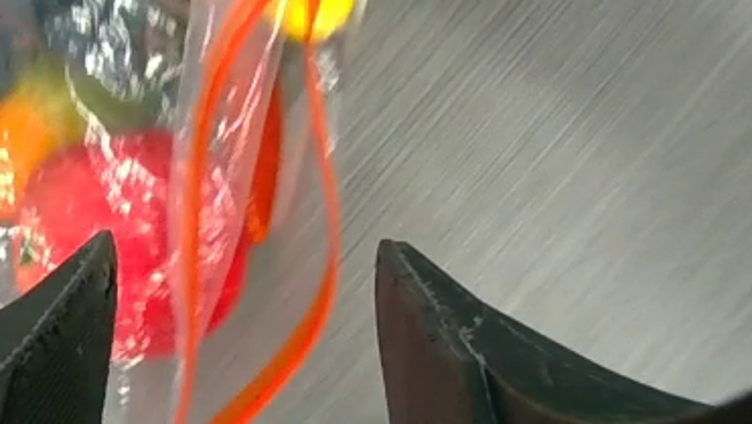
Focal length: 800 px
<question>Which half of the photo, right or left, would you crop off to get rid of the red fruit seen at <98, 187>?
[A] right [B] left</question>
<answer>B</answer>
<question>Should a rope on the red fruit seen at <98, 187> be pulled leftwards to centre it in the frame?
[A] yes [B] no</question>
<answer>B</answer>
